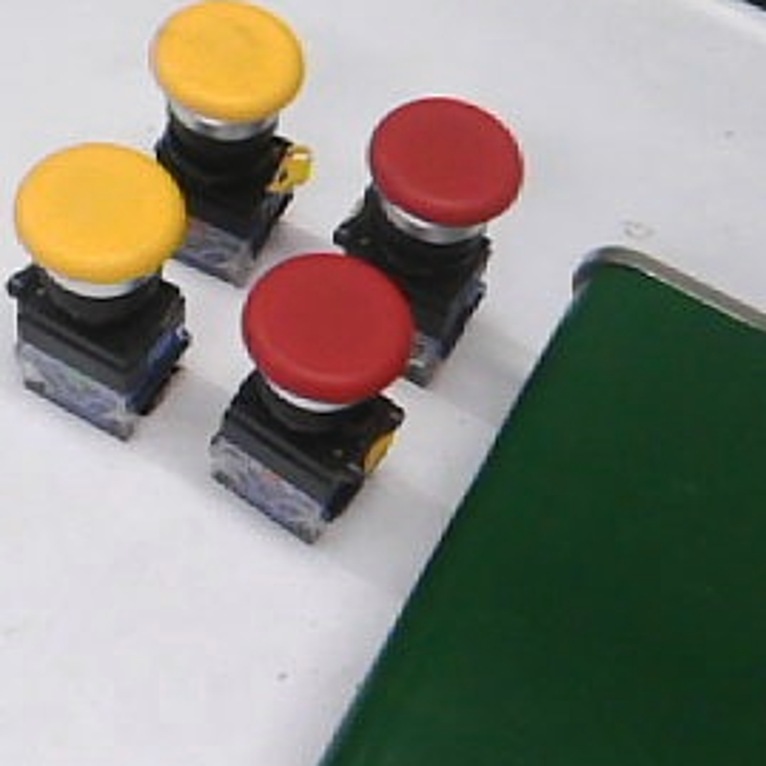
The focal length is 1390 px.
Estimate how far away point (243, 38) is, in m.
0.346
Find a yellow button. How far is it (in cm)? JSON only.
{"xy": [223, 52], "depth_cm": 34.3}
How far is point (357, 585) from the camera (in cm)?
35.6
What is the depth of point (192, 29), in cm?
34.6
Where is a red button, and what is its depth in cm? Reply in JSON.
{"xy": [326, 323], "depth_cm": 30.6}
